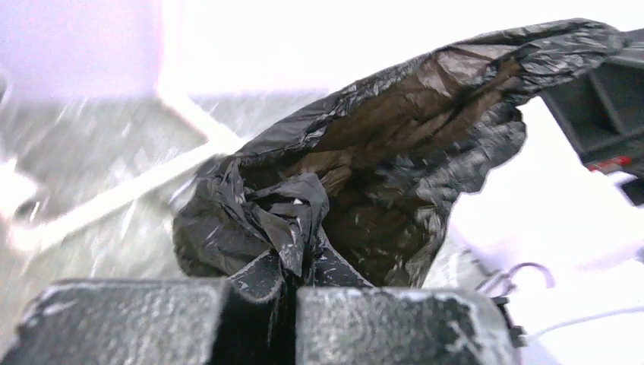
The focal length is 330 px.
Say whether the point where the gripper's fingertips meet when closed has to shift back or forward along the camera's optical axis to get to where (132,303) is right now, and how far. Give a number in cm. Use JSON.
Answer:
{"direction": "back", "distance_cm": 11.7}

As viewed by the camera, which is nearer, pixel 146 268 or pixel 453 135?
pixel 453 135

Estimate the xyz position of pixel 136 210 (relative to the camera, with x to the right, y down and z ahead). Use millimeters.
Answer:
(-308, 43, 543)

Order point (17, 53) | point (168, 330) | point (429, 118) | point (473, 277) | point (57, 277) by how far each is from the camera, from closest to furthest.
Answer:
point (168, 330), point (429, 118), point (57, 277), point (17, 53), point (473, 277)

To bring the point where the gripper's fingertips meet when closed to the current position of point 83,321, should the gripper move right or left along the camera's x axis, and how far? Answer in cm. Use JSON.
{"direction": "left", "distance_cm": 1.7}

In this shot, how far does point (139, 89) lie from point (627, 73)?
77.5 cm

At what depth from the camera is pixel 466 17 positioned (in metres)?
0.741

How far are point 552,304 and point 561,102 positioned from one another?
1.371 feet

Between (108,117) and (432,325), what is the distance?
0.766 m

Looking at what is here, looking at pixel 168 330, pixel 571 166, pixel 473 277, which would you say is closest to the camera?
pixel 168 330

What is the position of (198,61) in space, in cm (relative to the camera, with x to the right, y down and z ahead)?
(-27.6, -27.6, 73.4)

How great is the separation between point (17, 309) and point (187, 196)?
0.882 feet

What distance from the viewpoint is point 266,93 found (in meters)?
0.907

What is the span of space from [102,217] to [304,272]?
21.35 inches

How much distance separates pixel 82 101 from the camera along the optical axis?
0.643 m

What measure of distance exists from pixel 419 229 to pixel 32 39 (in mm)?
690

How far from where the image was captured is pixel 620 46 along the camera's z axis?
0.162 meters

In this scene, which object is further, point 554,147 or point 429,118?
point 554,147

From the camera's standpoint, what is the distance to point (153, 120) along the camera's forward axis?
0.686 m

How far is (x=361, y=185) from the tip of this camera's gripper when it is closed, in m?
0.047

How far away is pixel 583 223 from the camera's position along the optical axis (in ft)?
2.151

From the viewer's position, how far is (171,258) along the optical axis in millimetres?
514

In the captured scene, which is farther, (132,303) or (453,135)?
(453,135)

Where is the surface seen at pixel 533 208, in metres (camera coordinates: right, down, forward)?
(0.471, 0.053, 0.720)

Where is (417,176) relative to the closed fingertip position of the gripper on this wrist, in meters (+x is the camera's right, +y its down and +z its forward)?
(0.059, -0.022, 0.032)

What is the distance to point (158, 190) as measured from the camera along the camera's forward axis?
22.78 inches

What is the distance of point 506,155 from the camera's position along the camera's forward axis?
181 mm
